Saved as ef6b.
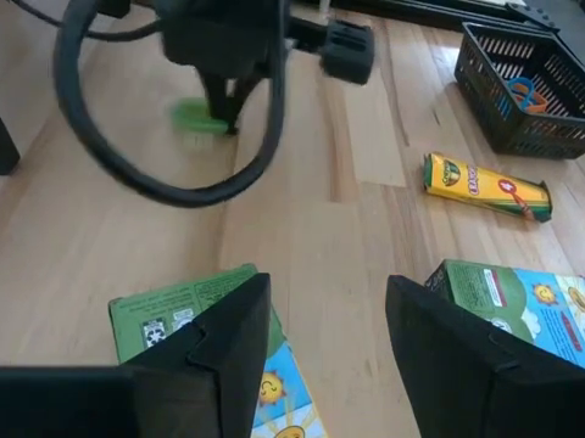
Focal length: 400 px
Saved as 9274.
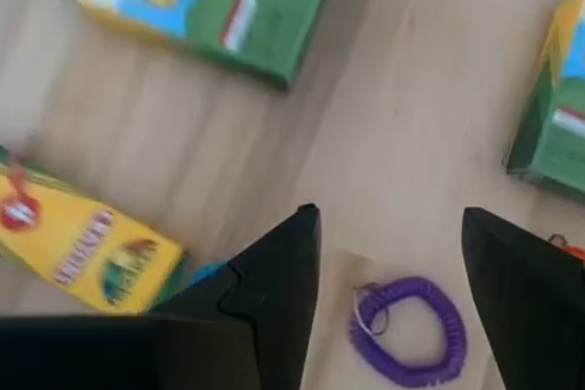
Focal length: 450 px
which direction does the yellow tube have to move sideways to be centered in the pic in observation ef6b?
left
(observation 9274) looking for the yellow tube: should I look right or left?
left
